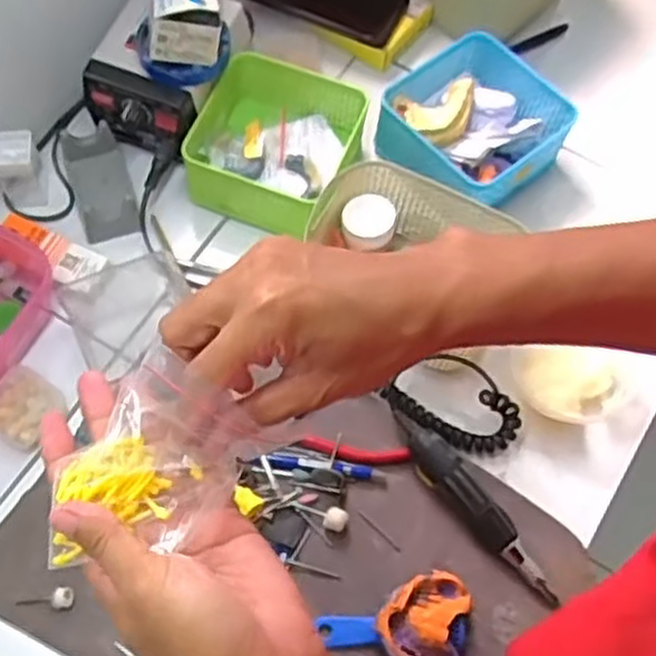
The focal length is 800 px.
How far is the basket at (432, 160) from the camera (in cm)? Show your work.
Endpoints: (396, 79), (556, 161)
Real size ≈ 16.2 cm
Size in the image = √((556 - 396)² + (161 - 79)²) = 180 px
Distance from the camera = focal length · real size / size in the image = 800 · 16.2 / 180 = 72.0 cm
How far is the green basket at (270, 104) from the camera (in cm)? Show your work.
Endpoints: (206, 99), (362, 157)
Real size ≈ 14.8 cm
Size in the image = √((362 - 206)² + (157 - 99)²) = 166 px
Distance from the camera = focal length · real size / size in the image = 800 · 14.8 / 166 = 71.3 cm
